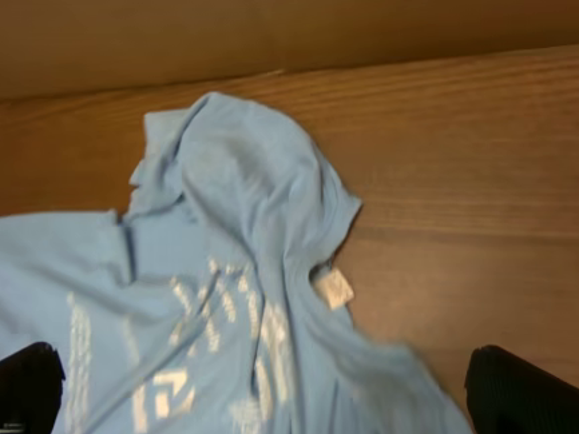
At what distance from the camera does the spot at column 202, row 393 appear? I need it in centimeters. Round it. It's roughly 37 centimeters from the lens.
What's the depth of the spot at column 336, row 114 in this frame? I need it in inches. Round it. The camera is 16 inches from the spot at column 336, row 114.
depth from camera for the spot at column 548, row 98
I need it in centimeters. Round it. It's about 38 centimeters away.
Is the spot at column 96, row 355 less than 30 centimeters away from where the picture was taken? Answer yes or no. no
